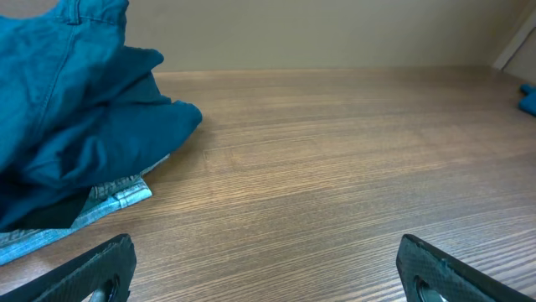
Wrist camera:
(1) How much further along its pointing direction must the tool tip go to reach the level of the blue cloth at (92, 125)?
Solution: 170 mm
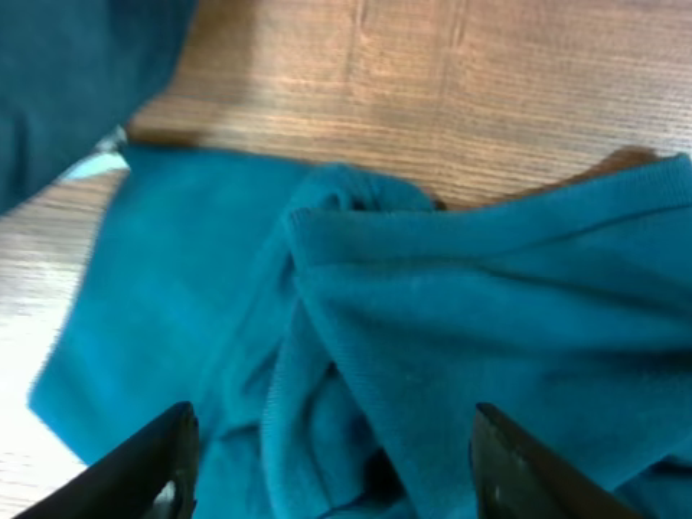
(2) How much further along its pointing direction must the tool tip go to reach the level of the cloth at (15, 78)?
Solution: 51 mm
